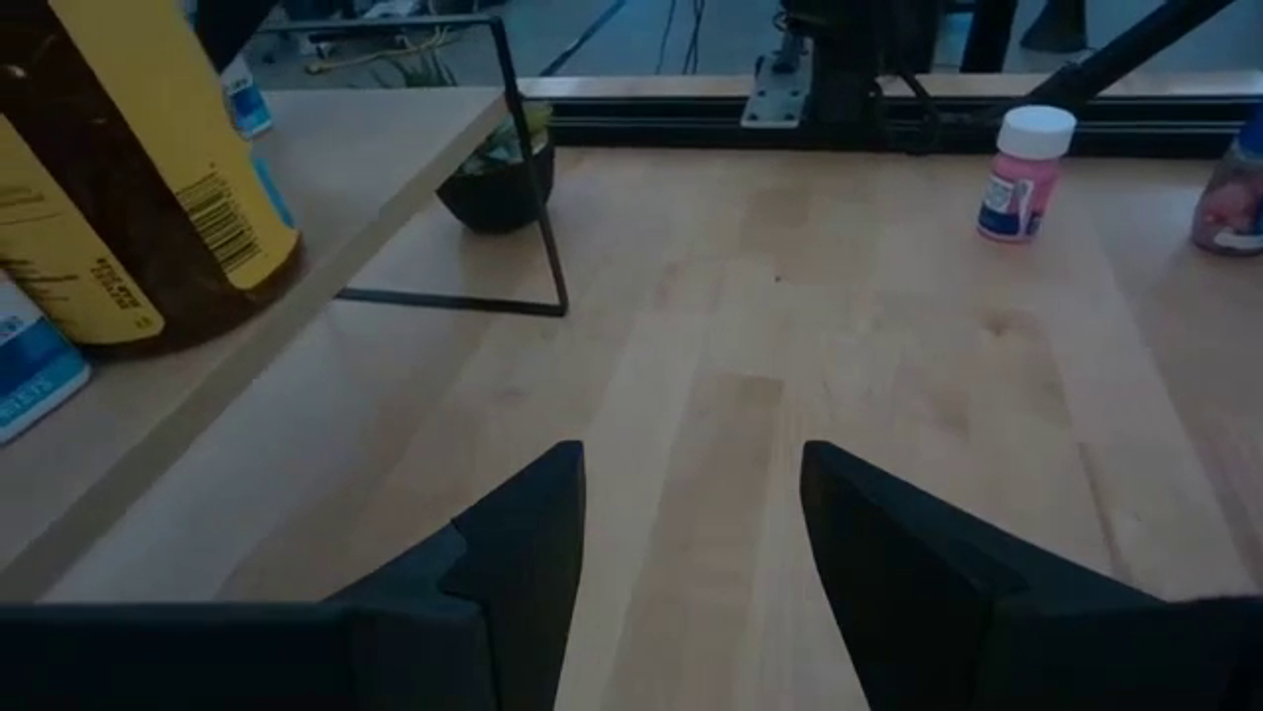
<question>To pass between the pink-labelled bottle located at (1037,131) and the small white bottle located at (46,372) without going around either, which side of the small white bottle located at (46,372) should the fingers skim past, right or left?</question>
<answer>Right.</answer>
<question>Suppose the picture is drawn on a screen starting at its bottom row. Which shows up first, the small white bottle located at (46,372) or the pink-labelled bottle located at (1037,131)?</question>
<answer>The small white bottle.</answer>
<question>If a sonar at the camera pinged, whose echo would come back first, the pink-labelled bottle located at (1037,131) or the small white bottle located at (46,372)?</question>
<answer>The small white bottle.</answer>
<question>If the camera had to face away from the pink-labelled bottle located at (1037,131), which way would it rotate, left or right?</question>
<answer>Left.</answer>
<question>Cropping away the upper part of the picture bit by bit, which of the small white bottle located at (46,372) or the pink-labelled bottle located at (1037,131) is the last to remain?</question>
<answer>The small white bottle.</answer>
